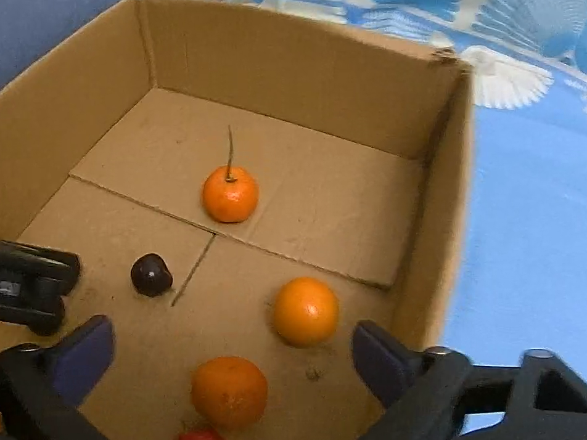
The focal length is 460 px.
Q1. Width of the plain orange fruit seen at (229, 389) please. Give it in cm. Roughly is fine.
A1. 4 cm.

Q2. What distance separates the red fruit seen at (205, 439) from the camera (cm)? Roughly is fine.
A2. 21 cm.

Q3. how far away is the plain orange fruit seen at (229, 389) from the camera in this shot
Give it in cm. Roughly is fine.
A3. 22 cm.

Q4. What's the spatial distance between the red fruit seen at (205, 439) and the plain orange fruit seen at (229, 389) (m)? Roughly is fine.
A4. 0.03 m.

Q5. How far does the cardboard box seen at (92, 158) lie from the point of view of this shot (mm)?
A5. 371 mm.

